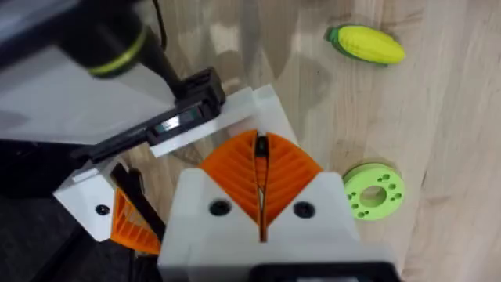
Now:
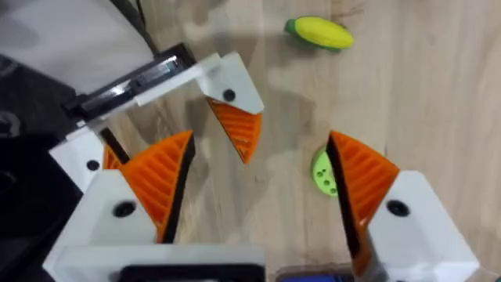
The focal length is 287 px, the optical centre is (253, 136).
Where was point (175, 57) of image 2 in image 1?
[201, 103]
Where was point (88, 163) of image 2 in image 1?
[97, 207]
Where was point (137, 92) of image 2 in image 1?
[155, 143]
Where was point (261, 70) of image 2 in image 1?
[293, 81]
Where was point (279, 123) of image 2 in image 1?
[308, 139]
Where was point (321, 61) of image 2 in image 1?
[364, 75]
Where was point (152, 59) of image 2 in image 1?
[172, 106]
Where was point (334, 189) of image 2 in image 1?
[362, 214]
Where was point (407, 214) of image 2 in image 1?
on the gripper
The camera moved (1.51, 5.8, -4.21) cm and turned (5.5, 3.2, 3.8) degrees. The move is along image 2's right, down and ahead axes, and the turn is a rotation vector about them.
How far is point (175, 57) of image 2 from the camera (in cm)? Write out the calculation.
In image 1: (201, 103)
Lens distortion: small
With the camera's turn undone = (201, 103) rotated by (-5.5, -3.2, -3.8) degrees = (183, 135)
Parallax in y = 135 − 57 = 78 px
Pixels from centre = 135 − 136 = -1 px
Depth = (focal length × move down − pixels from centre × move ahead) / parallax = (287 × 5.8 − (-1) × (-4.21)) / 78 = (1664.6 − 4.21) / 78 = 1660.39 / 78 = 21.3 cm
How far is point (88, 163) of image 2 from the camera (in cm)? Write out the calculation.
In image 1: (97, 207)
Lens distortion: small
With the camera's turn undone = (97, 207) rotated by (-5.5, -3.2, -3.8) degrees = (77, 252)
Parallax in y = 252 − 163 = 89 px
Pixels from centre = 252 − 136 = 116 px
Depth = (focal length × move down − pixels from centre × move ahead) / parallax = (287 × 5.8 − 116 × (-4.21)) / 89 = (1664.6 − (-488.36)) / 89 = 2152.96 / 89 = 24.2 cm
